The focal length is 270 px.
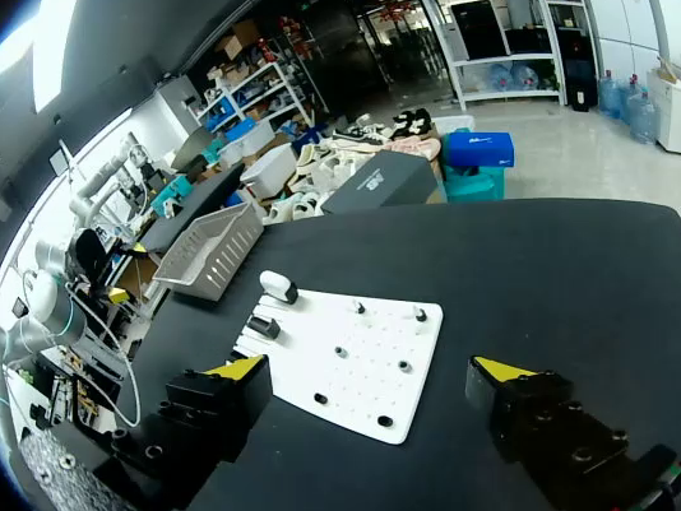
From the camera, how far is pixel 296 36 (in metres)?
2.723

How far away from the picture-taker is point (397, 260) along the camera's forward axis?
36.7cm

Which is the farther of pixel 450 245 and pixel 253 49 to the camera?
pixel 253 49

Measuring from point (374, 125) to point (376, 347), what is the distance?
50.36 inches

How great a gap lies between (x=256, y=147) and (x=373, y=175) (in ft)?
6.963

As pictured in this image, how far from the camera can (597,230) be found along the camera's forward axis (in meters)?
0.228

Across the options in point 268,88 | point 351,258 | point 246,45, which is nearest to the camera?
point 351,258

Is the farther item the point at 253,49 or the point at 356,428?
the point at 253,49

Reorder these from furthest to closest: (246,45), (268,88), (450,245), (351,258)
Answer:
(268,88) > (246,45) > (351,258) > (450,245)

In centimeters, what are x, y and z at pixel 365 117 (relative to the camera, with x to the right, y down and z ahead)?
(11.7, -74.2, 130.8)

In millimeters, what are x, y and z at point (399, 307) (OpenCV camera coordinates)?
(68, 61, 303)

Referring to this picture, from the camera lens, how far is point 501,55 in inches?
67.91

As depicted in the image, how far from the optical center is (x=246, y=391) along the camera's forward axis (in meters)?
0.084

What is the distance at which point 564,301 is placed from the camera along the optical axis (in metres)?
0.208

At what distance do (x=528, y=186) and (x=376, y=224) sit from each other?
1418mm

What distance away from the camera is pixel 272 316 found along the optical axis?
0.400 m

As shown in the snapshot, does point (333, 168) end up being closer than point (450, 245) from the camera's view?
No

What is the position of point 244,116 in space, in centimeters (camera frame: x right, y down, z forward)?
(-157.7, -219.0, 367.7)

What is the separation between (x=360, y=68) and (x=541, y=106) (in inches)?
114.50

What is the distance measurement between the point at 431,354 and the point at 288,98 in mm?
3800

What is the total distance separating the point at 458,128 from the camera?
1.344 m

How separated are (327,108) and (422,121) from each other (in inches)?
111.43

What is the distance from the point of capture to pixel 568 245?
24.3cm
